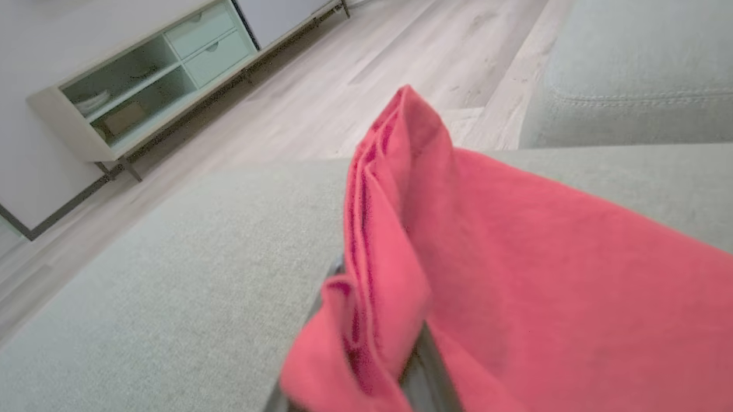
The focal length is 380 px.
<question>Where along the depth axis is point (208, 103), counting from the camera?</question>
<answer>About 96.5 inches from the camera.</answer>
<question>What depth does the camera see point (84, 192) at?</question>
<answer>Somewhere near 73.7 inches.</answer>
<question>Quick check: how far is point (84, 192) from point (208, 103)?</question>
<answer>I get 36.0 inches.</answer>
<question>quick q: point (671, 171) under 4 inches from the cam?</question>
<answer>No.</answer>
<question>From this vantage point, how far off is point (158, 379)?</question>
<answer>Point (158, 379) sits about 9.0 inches away.</answer>
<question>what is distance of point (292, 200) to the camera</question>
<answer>The depth is 14.0 inches.</answer>
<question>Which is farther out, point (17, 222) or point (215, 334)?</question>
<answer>Point (17, 222), it's more distant.</answer>
